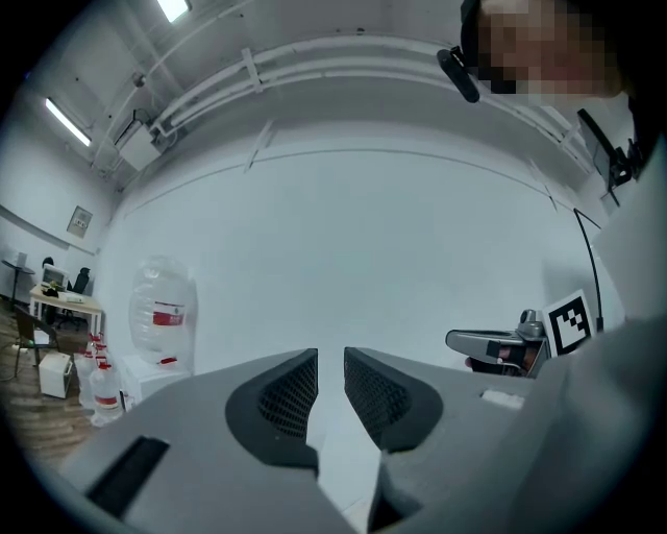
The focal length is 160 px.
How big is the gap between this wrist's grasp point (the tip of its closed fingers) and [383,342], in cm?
50.3

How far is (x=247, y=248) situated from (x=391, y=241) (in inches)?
26.51

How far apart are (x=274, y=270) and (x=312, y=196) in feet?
1.374

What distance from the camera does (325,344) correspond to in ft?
1.797

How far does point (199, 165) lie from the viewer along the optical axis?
1124mm

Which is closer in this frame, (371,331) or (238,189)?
(371,331)

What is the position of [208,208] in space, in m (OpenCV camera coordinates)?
(-0.840, -0.401, 0.870)

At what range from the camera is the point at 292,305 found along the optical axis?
23.97 inches

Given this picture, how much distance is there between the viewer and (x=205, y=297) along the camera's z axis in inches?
26.40

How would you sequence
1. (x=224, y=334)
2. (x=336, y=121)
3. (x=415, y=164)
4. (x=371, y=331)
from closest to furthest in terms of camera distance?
(x=371, y=331) < (x=224, y=334) < (x=415, y=164) < (x=336, y=121)

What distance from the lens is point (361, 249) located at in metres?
0.646

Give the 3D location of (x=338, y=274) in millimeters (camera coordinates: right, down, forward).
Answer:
(21, 31, 625)

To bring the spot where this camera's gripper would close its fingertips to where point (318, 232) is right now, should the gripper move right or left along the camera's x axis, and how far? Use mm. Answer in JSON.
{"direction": "left", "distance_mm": 73}

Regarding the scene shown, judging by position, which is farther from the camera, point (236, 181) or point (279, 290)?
point (236, 181)

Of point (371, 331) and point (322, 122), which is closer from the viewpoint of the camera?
point (371, 331)

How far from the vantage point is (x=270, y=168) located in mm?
893

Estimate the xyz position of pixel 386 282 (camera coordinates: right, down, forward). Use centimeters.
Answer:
(20.7, 5.8, 59.3)

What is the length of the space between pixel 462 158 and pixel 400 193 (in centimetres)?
65.1

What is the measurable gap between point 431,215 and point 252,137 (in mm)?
1595

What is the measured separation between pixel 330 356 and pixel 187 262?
0.980 m

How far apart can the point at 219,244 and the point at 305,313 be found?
2.050ft

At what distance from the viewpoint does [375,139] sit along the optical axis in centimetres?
87.0

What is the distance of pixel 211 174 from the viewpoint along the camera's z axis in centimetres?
101.0

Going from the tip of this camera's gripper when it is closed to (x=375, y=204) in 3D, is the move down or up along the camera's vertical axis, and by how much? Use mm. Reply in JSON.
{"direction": "up", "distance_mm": 349}

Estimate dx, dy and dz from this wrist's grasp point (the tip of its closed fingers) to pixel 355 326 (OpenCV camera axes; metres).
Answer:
(0.076, 0.167, 0.446)

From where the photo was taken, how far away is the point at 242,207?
32.09 inches

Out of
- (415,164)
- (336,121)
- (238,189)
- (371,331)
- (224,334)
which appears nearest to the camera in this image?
(371,331)
